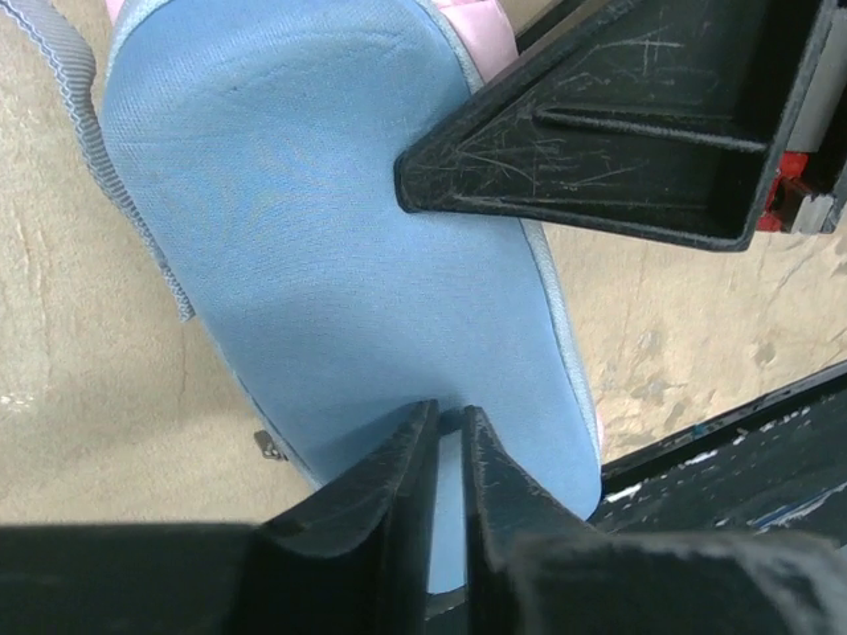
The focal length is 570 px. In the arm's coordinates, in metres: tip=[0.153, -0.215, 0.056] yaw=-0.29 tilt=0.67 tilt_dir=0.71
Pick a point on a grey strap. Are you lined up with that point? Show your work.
Grey strap: pixel (66, 52)
Spot straight below the gripper: (394, 351)
Offset right in the image ≈ -0.079 m
Offset up in the image ≈ 0.087 m
Image right, in the arm's axes = (cos(yaw), sin(yaw)) = (cos(-0.29), sin(-0.29)) = (0.958, -0.286)
Image up, in the arm's axes = (-sin(yaw), cos(yaw)) = (0.286, 0.958)
Move = offset right × image right + offset up × image up = -0.079 × (0.958, -0.286) + 0.087 × (0.286, 0.958) = (-0.051, 0.106) m
Target = tip + move = (0.153, -0.215) + (-0.051, 0.106) = (0.102, -0.109) m
Distance to move = √((-0.051)² + 0.106²) = 0.118 m
Lined up (within 0.02 m)? 0.118 ≥ 0.02, so no
